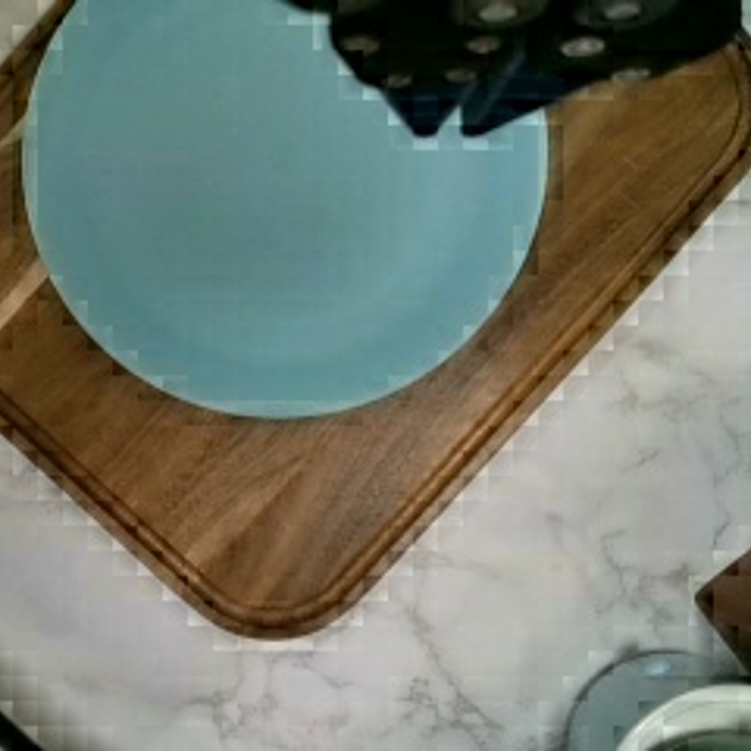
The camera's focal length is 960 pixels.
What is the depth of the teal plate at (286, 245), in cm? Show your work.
Actual span ≈ 24.2 cm
Edges: (32, 110), (485, 314)
Span in pixels = √((485 - 32)² + (314 - 110)²) = 497 px
Distance from the camera = focal length × actual span / span in pixels = 960 × 24.2 / 497 = 46.7 cm
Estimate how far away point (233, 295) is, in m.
0.48
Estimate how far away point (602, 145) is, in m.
0.48
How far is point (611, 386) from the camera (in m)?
0.48
